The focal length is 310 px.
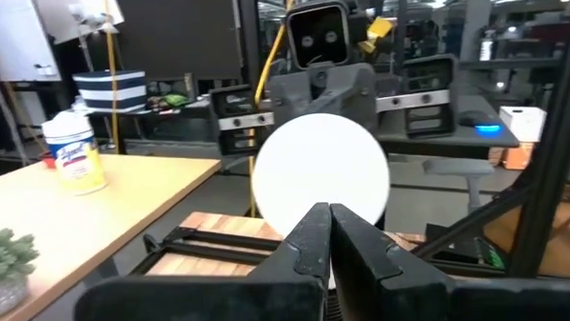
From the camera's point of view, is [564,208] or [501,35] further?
[501,35]

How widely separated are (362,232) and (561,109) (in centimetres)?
49.0

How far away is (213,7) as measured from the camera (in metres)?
3.093

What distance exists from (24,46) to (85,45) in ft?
1.821

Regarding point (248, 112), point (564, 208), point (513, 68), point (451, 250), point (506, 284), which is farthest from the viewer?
point (513, 68)

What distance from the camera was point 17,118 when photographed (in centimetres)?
349.3

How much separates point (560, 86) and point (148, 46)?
366.0cm

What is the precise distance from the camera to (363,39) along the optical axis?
0.758ft

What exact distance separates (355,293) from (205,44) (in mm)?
3499

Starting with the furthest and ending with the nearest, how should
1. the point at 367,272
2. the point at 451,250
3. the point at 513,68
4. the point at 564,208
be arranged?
the point at 513,68, the point at 564,208, the point at 451,250, the point at 367,272

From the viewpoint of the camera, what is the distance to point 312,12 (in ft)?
0.721

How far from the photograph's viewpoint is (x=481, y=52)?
3.240m

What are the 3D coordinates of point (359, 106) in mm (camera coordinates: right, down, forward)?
(50, -36, 206)

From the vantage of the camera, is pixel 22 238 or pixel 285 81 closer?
pixel 285 81

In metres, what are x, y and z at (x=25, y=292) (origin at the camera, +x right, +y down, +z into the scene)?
(-0.426, 0.217, 0.512)

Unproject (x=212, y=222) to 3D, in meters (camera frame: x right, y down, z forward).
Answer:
(-0.194, 0.166, 0.831)

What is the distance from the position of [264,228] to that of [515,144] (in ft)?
2.255

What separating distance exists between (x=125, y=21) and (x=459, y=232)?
149.13 inches

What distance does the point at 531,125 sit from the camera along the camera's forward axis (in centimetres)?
295.8

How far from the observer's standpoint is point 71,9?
3.352 m

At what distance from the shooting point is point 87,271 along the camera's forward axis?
0.614 metres

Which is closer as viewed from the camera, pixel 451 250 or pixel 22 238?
pixel 22 238

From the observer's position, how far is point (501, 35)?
314.9 centimetres
